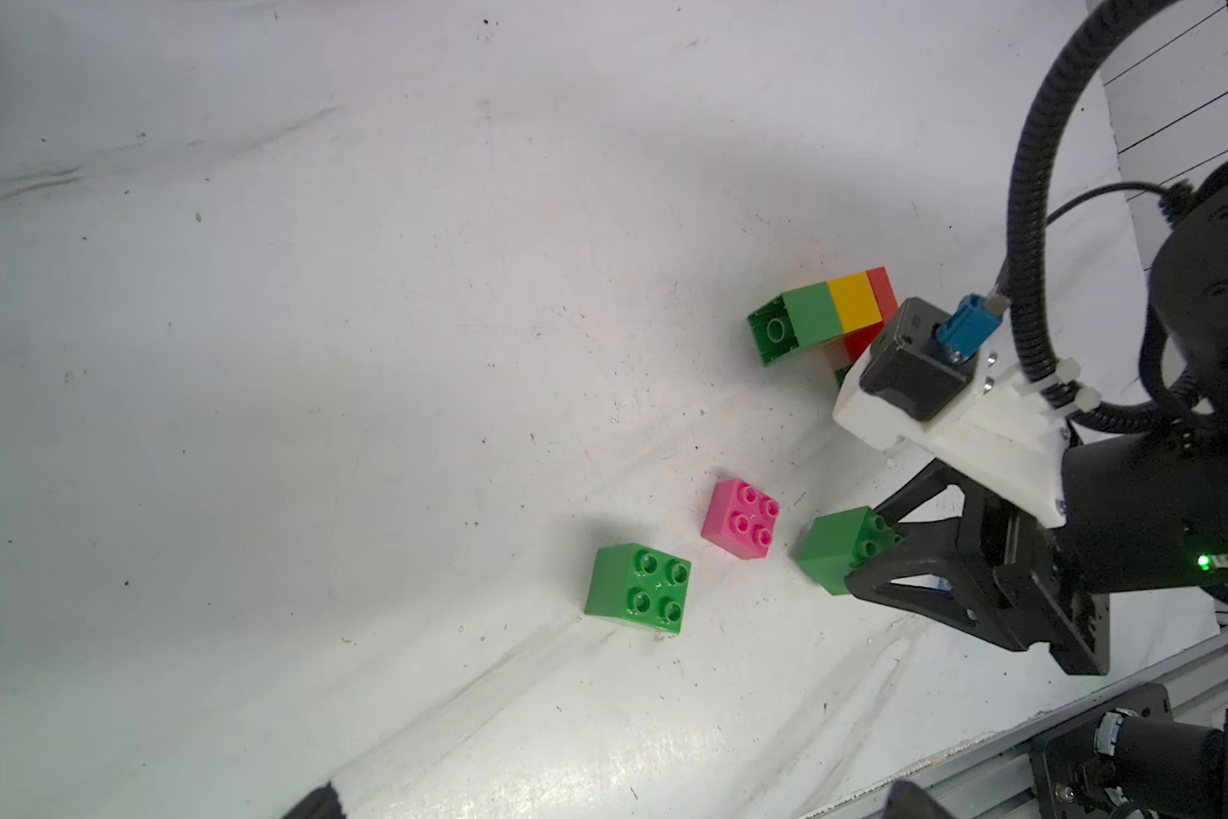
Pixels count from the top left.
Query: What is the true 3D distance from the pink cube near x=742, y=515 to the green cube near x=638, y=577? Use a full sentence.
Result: A string stretched from the pink cube near x=742, y=515 to the green cube near x=638, y=577 would measure 7.9 cm.
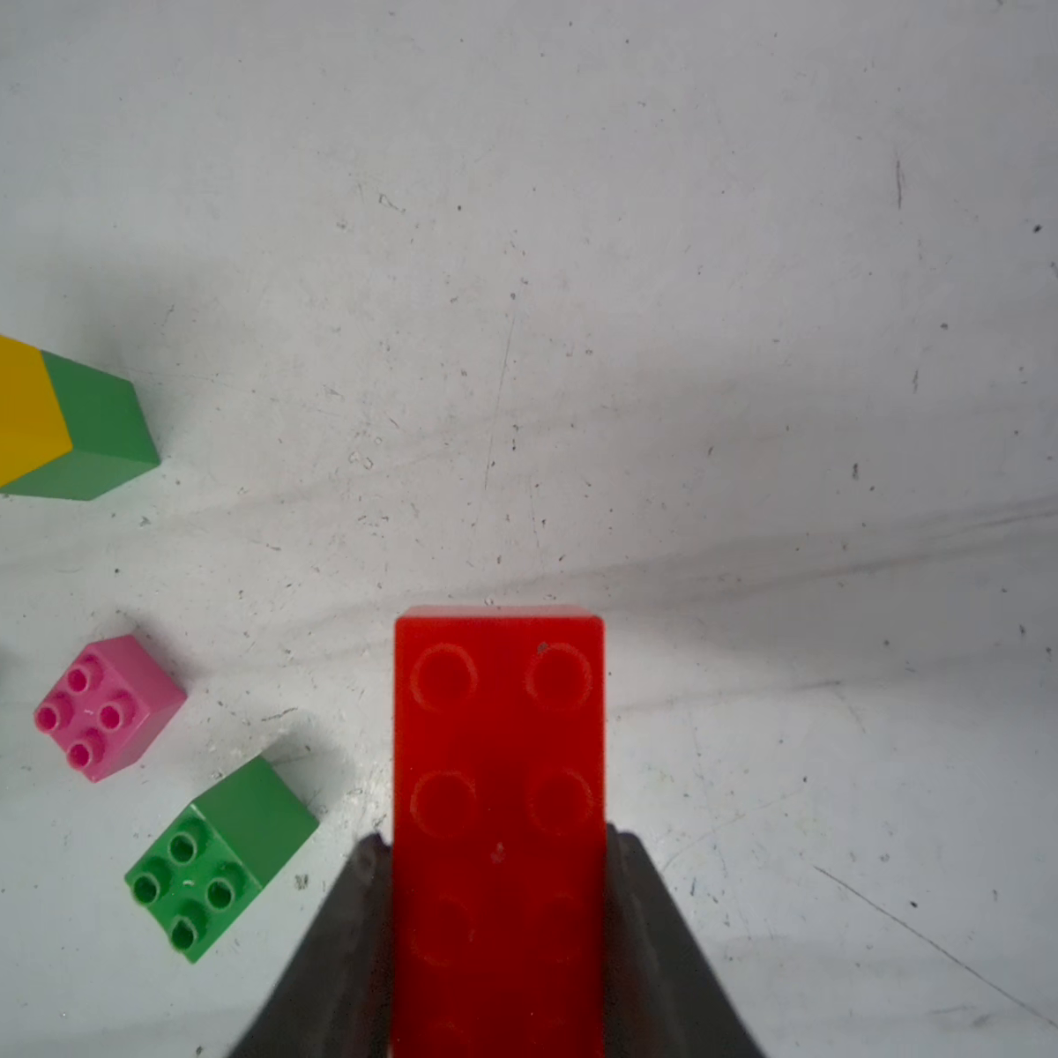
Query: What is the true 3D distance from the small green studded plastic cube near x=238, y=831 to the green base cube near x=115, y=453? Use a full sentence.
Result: A string stretched from the small green studded plastic cube near x=238, y=831 to the green base cube near x=115, y=453 would measure 11.9 cm.
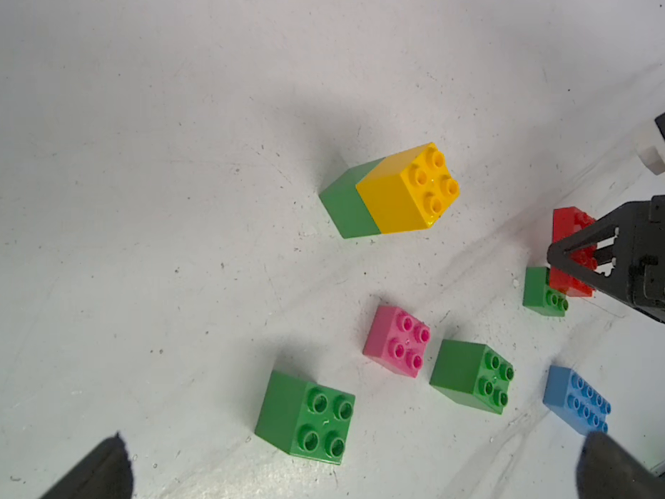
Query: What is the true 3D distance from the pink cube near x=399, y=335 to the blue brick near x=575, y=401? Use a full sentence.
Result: A string stretched from the pink cube near x=399, y=335 to the blue brick near x=575, y=401 would measure 19.9 cm.
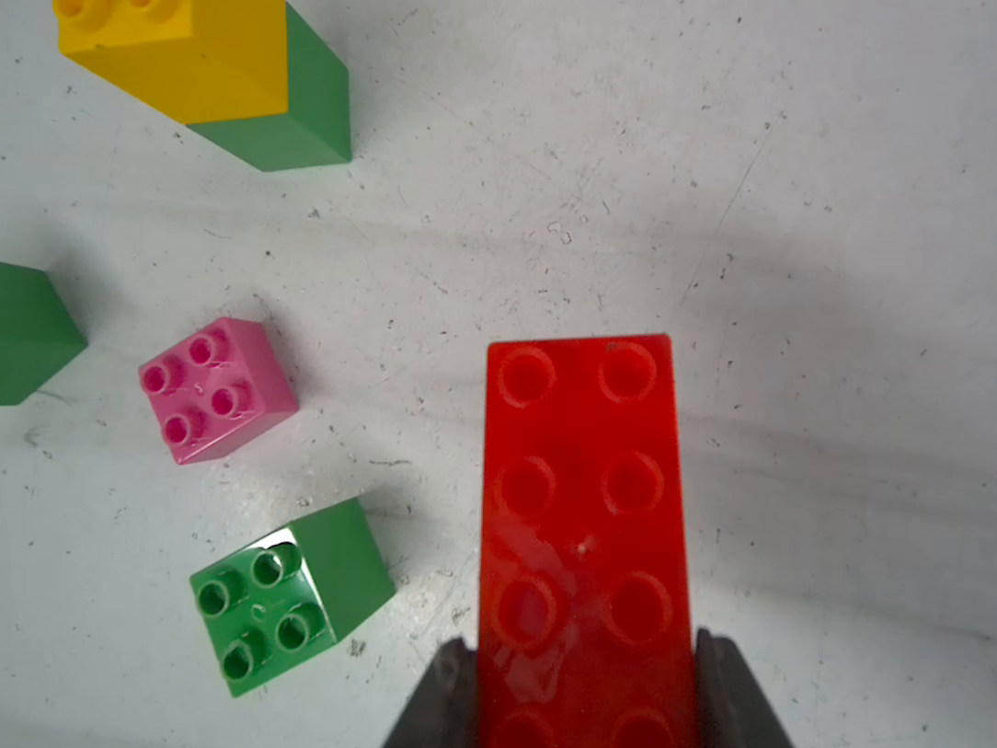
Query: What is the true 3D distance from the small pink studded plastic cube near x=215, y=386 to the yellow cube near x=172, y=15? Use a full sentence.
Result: A string stretched from the small pink studded plastic cube near x=215, y=386 to the yellow cube near x=172, y=15 would measure 9.4 cm.
